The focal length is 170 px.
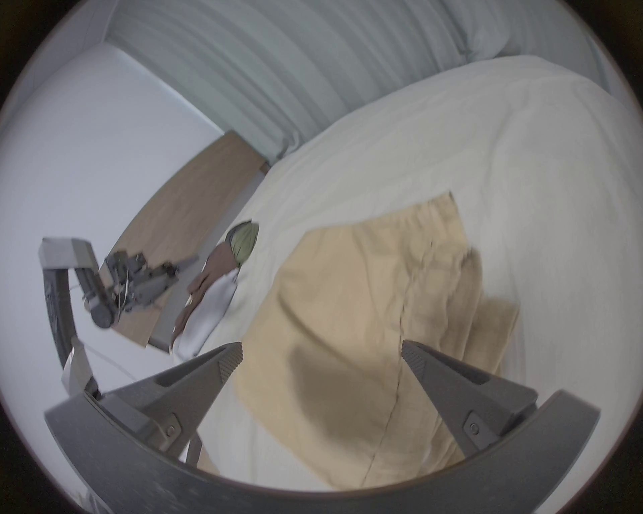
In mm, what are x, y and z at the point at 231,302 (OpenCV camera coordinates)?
(-222, 112, 396)

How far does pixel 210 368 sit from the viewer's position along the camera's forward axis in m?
0.061

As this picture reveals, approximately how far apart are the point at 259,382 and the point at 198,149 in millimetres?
1461

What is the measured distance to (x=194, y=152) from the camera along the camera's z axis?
0.936 m

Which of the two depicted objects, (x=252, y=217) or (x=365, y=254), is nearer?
(x=365, y=254)

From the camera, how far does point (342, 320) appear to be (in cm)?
15.0

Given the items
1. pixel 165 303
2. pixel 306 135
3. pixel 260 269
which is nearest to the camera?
pixel 260 269

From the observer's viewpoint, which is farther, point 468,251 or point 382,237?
point 382,237

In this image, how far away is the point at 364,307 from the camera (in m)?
0.146

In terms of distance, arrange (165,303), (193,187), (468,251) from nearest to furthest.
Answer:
(468,251), (165,303), (193,187)

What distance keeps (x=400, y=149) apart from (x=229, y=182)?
1.143 meters

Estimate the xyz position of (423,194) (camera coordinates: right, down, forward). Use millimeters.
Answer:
(128, -78, 190)

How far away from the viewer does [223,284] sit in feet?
1.399

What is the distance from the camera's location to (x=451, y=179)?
0.170m

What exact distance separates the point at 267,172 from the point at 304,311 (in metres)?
1.419

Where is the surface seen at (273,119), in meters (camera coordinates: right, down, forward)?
(-0.336, -0.979, 1.006)

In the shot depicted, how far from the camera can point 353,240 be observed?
0.601ft

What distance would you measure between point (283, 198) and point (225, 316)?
40.6cm

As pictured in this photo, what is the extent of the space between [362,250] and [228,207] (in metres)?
1.125

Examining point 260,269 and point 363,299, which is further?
point 260,269

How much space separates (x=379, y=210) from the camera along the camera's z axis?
228 mm

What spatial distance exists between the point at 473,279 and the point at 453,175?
13.8 centimetres

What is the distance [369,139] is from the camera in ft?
1.339
